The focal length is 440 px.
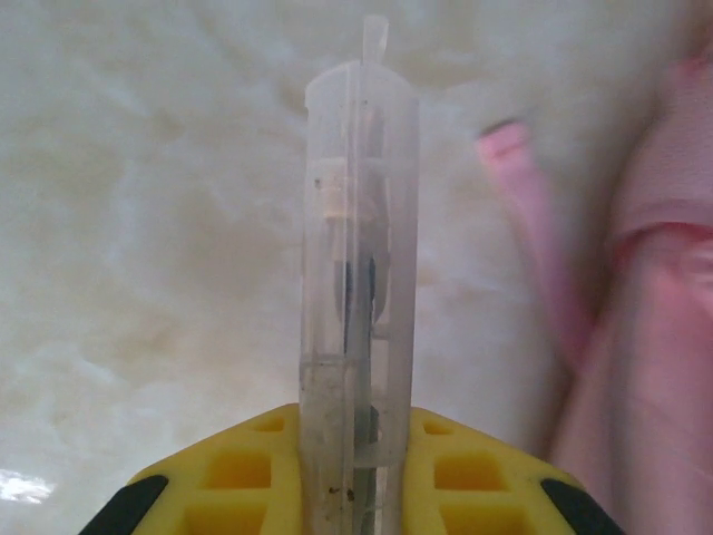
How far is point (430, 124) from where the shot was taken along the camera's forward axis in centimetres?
20.4

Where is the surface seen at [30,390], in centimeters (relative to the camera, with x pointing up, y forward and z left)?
(-4.2, 15.1, 11.1)

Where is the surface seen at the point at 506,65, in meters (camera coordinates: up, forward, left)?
(0.103, 0.219, -0.079)

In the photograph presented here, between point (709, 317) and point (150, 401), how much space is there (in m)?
0.210

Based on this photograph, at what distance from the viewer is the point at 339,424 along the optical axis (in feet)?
0.222

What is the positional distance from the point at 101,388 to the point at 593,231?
24.4cm

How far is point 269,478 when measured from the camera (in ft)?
0.228

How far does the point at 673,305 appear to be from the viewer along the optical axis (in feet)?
0.549

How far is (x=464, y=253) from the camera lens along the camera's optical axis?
0.209 metres

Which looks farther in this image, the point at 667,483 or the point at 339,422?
the point at 667,483

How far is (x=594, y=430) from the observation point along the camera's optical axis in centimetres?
18.0

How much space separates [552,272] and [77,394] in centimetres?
21.9

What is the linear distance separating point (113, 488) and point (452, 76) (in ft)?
0.740

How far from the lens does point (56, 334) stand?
154mm

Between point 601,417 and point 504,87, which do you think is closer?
point 601,417

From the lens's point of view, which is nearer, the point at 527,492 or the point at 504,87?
the point at 527,492

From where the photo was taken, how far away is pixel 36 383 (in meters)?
0.152
